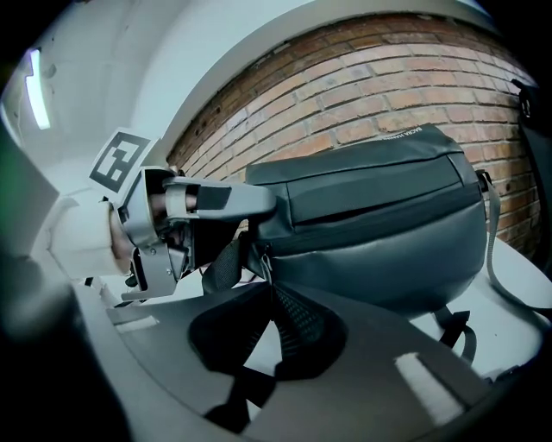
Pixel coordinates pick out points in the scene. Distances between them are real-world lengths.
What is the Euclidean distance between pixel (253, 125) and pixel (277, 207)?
435 mm
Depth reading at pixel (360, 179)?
Around 113 mm.
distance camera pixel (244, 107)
The camera is 402 mm from pixel (244, 107).
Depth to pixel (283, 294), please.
91 mm.
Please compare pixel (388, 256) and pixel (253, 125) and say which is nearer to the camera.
Pixel (388, 256), it seems.
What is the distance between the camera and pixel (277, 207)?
About 137 mm from the camera.
